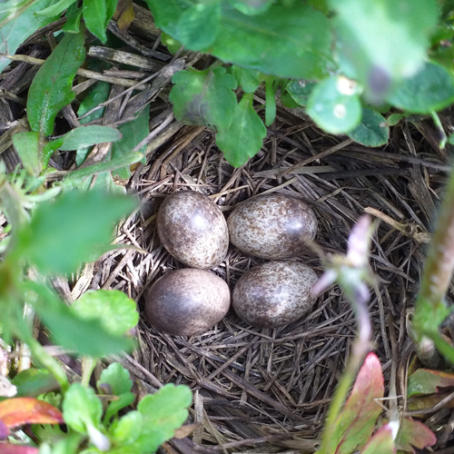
**width of the brown speckled egg at 271,226?**
2 cm

**What's the actual width across the green foliage at 54,83?**
1 cm

**Along the viewing direction, how far away is the green foliage at 54,83?**
15 cm

